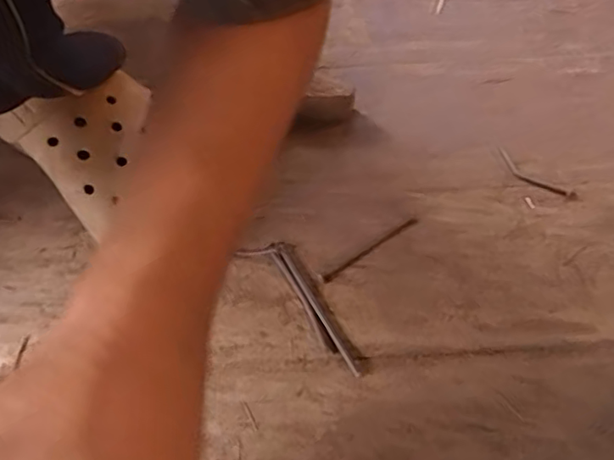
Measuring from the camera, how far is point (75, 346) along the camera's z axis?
0.465ft

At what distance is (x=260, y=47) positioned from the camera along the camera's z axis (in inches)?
9.11

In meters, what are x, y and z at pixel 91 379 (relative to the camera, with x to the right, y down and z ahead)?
(-0.047, 0.033, 0.135)

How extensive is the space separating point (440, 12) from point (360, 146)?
161 millimetres

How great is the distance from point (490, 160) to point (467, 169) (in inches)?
0.83

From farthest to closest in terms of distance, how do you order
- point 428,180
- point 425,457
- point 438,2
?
point 438,2
point 428,180
point 425,457

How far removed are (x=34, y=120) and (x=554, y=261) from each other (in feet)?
1.289

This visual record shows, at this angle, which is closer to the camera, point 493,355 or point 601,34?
point 493,355

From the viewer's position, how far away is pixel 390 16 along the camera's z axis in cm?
55.9

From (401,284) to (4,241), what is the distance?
31.6 cm

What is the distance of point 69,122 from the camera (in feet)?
1.380

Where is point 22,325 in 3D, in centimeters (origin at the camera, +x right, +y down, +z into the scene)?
(-21.2, 7.1, 45.6)

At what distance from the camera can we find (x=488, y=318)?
0.448 metres

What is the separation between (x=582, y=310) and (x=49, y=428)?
0.413 meters

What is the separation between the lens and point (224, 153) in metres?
0.207

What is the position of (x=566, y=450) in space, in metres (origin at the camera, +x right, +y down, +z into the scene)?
(0.176, 0.148, 0.413)

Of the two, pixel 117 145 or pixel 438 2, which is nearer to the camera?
pixel 117 145

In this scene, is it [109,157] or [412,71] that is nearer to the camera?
[109,157]

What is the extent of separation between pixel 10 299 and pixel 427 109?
0.372 meters

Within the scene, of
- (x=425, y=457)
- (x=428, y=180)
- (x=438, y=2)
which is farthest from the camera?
(x=438, y=2)

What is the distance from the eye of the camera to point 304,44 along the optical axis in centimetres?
25.4

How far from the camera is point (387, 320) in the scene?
447 mm

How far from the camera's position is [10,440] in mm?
122
